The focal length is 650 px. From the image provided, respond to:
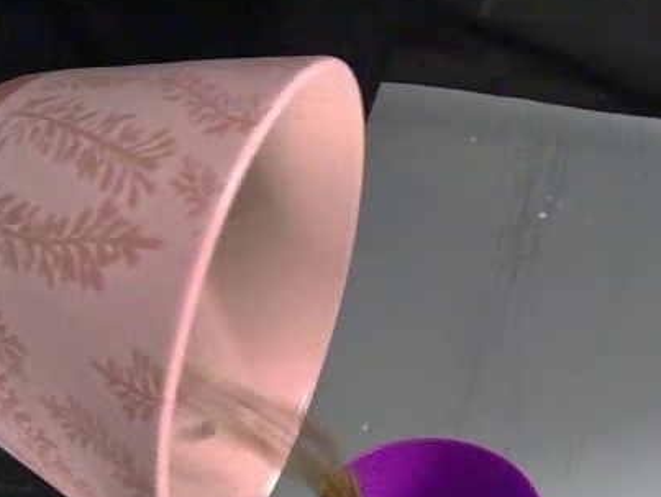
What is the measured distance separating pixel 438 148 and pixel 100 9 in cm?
70.7

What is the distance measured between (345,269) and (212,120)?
0.11 metres

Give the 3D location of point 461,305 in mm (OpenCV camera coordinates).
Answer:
(160, 70, 775)

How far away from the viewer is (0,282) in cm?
13.1

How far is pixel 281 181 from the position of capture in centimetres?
21.8

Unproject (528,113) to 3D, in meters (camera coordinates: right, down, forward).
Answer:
(0.270, -0.182, 0.875)

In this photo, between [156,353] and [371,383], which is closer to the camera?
[156,353]

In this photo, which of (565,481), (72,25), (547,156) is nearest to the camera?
(72,25)

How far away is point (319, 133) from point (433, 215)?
644 millimetres

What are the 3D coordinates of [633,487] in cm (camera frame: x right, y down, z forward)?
(33.5, 26.4, 66.8)

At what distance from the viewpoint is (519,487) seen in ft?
0.47

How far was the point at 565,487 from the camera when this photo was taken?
67.6 cm

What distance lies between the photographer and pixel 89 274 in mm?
121

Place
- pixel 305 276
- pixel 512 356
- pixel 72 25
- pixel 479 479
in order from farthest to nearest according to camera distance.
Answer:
pixel 512 356, pixel 305 276, pixel 72 25, pixel 479 479

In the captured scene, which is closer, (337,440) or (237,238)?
(237,238)

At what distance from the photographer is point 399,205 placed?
841 millimetres

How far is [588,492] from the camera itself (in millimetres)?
671

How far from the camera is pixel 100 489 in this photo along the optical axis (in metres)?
0.13

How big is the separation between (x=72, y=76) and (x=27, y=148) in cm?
2.8

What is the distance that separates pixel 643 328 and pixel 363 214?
0.37 meters

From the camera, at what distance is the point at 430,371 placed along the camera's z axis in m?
0.75

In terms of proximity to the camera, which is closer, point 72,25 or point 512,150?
point 72,25

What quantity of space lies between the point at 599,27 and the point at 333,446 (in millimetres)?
590
